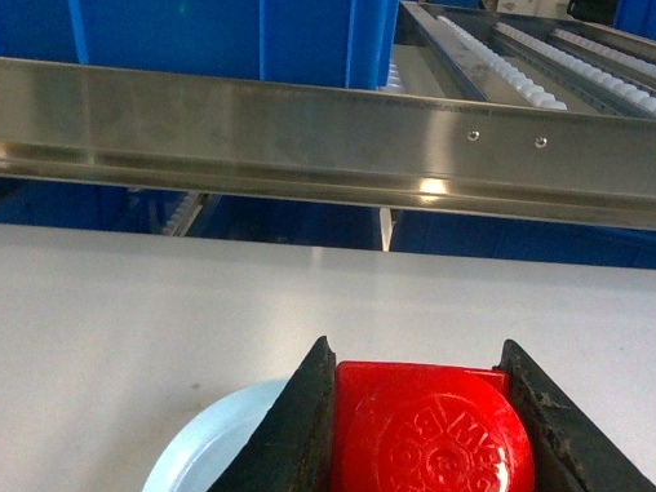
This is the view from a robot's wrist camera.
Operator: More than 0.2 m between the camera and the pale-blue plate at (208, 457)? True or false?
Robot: true
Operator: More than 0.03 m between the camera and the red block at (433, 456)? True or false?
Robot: true
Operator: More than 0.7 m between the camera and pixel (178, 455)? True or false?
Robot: false
